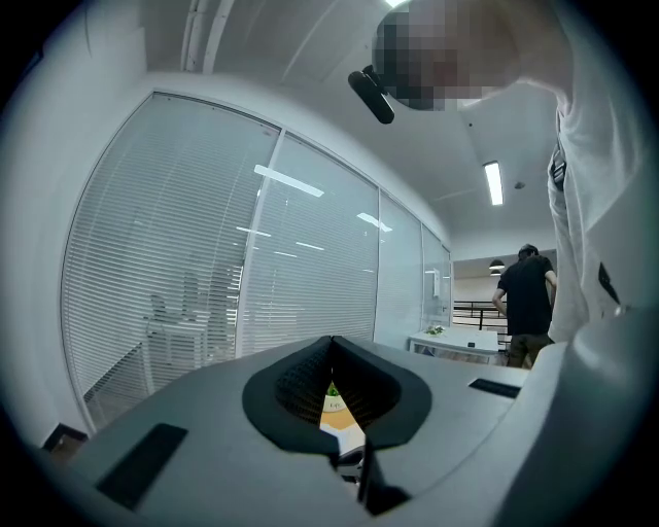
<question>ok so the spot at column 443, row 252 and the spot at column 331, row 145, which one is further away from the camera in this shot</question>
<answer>The spot at column 443, row 252.</answer>
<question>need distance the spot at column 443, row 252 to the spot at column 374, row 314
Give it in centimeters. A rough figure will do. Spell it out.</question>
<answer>Two hundred eighty centimetres.</answer>
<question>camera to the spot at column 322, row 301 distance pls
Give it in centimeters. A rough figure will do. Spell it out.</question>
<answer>One hundred seven centimetres.</answer>
